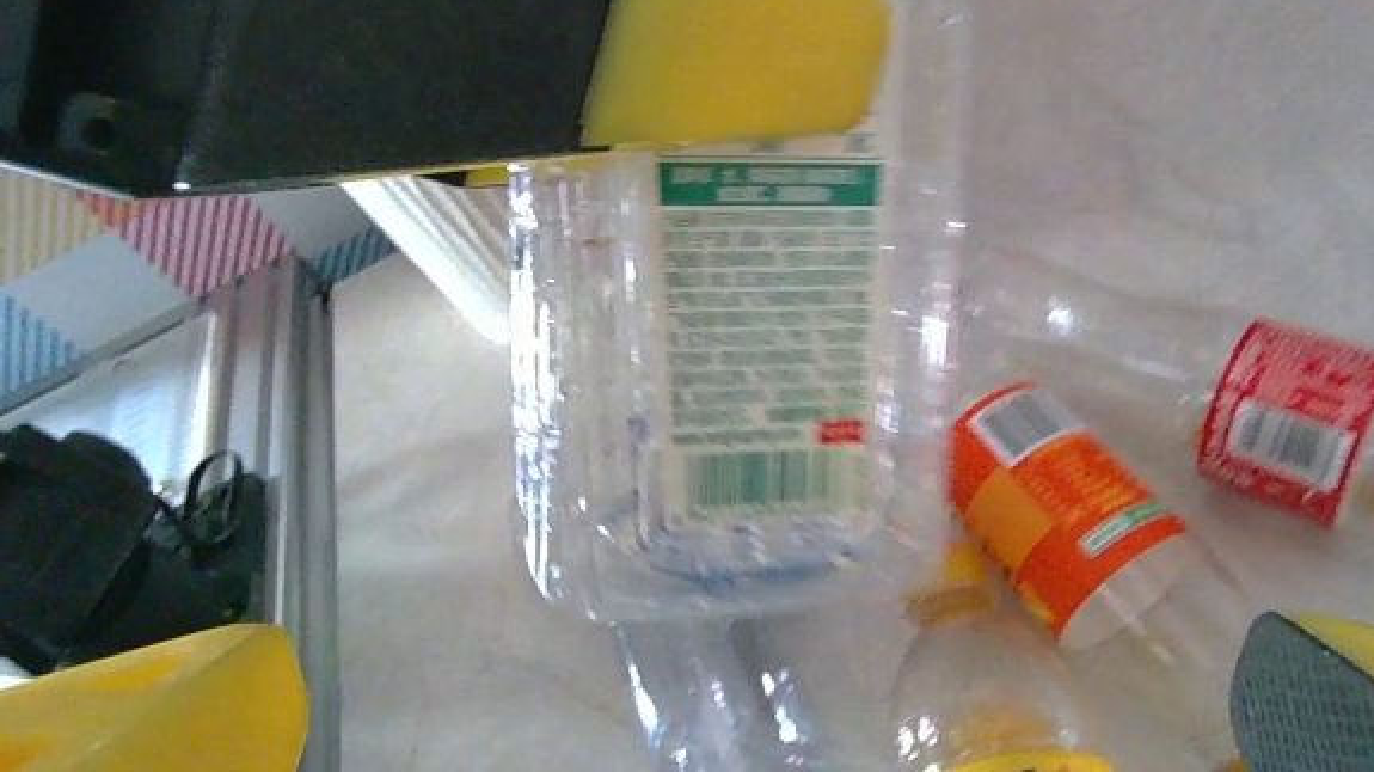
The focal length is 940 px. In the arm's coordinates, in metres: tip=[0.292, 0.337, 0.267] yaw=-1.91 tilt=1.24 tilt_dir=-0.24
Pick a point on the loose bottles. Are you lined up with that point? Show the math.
Loose bottles: at (1064, 505)
Going straight down, the gripper lands: below the image
Error right in the image: about 0.046 m
Error up in the image: about 0.128 m
Image right, in the arm's axes = (cos(yaw), sin(yaw)) = (cos(-1.91), sin(-1.91)) = (-0.333, -0.943)
Image up, in the arm's axes = (-sin(yaw), cos(yaw)) = (0.943, -0.333)
Move = error right * image right + error up * image up = 0.046 * (-0.333, -0.943) + 0.128 * (0.943, -0.333) = (0.105, -0.086) m
Target = tip + move = (0.292, 0.337) + (0.105, -0.086) = (0.397, 0.251) m
Length of the move = sqrt(0.105^2 + (-0.086)^2) = 0.136 m
Lined up (within 0.02 m)? 0.136 >= 0.02, so no
